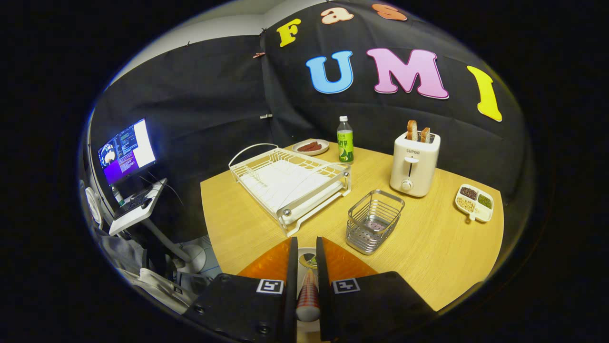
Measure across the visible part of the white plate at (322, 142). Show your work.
Real size: about 19.9 cm
Edge pixels: (292, 147), (328, 147)
Apparent size = 328 - 292 = 36 px
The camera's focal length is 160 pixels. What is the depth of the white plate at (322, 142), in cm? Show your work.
Depth = focal length * real size / apparent size = 160 * 19.9 / 36 = 88.4 cm
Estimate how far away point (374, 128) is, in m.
0.682
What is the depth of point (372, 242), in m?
0.241
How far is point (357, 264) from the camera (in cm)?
8.7
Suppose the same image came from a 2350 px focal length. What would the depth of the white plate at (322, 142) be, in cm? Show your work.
Depth = focal length * real size / apparent size = 2350 * 19.9 / 36 = 1299.0 cm
